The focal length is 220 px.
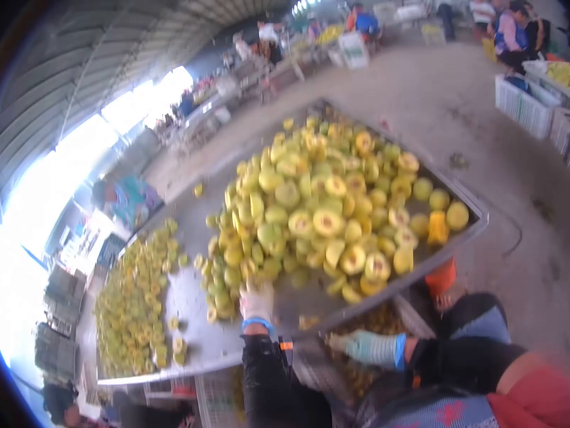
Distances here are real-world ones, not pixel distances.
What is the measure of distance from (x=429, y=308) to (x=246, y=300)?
70.7cm

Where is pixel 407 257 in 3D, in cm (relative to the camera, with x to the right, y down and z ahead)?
(24.8, 8.8, 39.0)

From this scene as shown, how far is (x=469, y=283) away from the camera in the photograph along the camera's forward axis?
634 millimetres

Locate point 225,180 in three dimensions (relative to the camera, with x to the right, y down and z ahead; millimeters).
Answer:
(-336, -190, 1197)

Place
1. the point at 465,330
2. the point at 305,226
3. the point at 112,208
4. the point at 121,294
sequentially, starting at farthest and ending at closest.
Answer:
1. the point at 112,208
2. the point at 121,294
3. the point at 305,226
4. the point at 465,330

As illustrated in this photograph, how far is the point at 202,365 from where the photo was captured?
512 millimetres

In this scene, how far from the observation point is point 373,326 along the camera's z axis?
0.728 metres

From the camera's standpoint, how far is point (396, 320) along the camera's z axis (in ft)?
2.310

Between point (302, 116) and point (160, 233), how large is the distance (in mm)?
1107

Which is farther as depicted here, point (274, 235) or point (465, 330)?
point (274, 235)

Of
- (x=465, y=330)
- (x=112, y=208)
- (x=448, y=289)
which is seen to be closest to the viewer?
(x=465, y=330)

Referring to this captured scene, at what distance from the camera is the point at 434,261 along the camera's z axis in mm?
362

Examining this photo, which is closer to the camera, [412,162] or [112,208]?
[412,162]

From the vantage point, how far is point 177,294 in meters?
0.853

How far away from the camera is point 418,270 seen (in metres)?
0.380

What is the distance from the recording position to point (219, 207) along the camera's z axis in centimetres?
104.7

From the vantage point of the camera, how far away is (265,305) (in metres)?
0.449

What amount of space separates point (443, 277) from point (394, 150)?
43.8cm

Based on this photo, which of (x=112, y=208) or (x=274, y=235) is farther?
(x=112, y=208)

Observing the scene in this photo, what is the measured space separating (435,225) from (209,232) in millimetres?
881

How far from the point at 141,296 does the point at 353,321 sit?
1.044 m

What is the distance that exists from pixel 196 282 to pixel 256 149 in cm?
81.0

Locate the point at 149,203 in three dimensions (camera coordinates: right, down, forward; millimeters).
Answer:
(-1095, -99, 1524)
